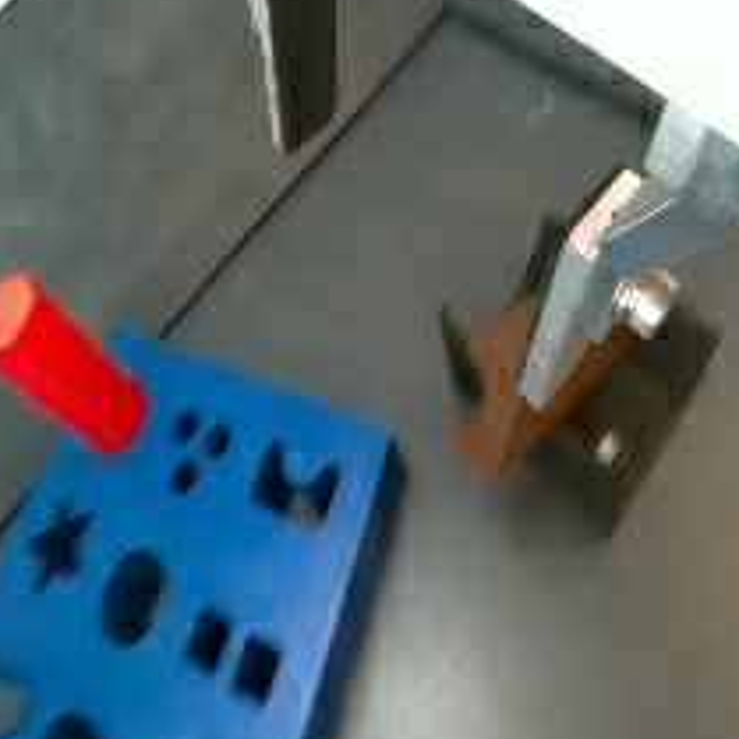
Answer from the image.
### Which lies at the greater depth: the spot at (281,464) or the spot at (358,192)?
spot at (358,192)

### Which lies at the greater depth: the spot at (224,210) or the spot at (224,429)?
spot at (224,210)

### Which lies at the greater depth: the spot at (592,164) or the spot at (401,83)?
spot at (401,83)

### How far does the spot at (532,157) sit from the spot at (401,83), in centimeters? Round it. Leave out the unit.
14

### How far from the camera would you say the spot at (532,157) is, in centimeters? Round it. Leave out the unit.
44

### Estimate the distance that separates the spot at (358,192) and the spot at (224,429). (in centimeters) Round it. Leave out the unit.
20

